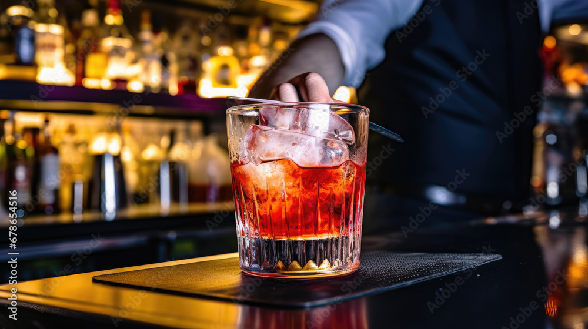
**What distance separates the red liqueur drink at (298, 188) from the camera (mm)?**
approx. 490 millimeters

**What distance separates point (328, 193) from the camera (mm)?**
approx. 493 millimeters

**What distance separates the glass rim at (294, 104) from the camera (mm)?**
approx. 472 millimeters

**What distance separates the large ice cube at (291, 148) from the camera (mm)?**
approx. 482 millimeters

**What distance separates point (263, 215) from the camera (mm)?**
approx. 495 millimeters

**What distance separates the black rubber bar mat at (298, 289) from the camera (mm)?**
approx. 433 millimeters

